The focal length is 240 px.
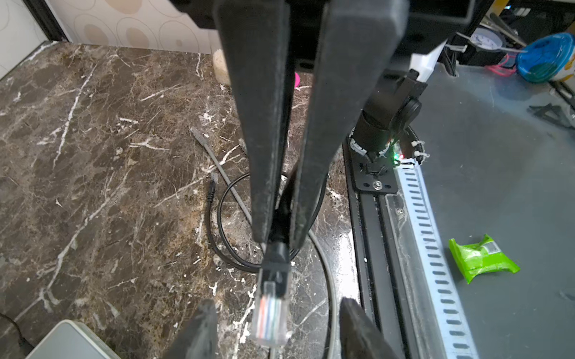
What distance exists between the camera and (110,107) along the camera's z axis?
0.450m

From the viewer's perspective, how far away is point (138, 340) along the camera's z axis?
0.264 metres

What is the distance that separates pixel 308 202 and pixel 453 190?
0.425 m

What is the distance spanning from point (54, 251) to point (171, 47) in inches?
21.32

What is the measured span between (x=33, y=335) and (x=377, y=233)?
17.24 inches

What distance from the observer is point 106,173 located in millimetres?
371

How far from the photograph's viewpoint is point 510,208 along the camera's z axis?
40.4 cm

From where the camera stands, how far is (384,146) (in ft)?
1.361

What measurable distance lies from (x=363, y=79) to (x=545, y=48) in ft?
2.738

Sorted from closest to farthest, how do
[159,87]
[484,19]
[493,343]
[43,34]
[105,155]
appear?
[493,343] → [105,155] → [159,87] → [43,34] → [484,19]

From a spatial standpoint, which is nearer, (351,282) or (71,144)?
(351,282)

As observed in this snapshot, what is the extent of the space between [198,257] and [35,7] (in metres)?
0.715

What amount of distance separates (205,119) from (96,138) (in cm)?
19.0

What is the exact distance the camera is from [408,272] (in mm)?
333

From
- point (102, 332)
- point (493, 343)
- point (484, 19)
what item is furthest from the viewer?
point (484, 19)

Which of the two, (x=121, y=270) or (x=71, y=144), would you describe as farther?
(x=71, y=144)

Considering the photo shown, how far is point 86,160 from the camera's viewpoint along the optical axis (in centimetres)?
38.2

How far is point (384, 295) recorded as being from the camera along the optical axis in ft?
1.038

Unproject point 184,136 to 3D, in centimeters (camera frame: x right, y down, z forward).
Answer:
(-18.9, -7.4, 42.8)

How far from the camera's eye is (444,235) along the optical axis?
36.7cm

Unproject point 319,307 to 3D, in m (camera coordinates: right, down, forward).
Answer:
(0.039, 0.148, 0.301)

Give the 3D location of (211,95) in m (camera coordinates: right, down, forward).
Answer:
(-0.159, -0.164, 0.493)
